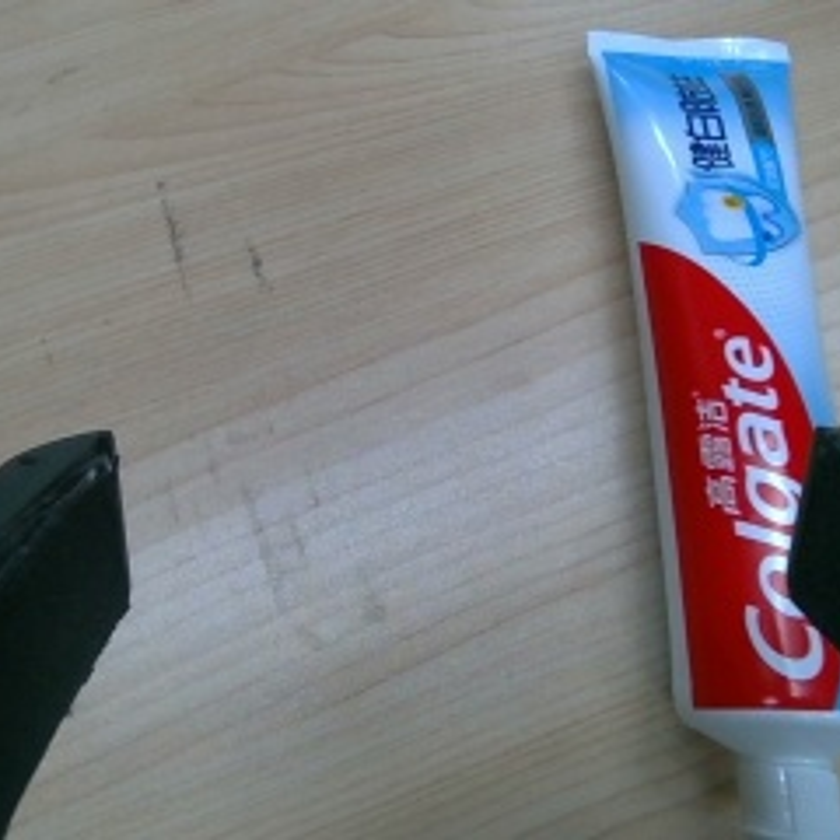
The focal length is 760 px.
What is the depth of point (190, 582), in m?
0.187
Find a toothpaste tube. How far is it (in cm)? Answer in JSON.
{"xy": [775, 694], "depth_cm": 14.6}
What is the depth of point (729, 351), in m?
0.165
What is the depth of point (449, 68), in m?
0.233
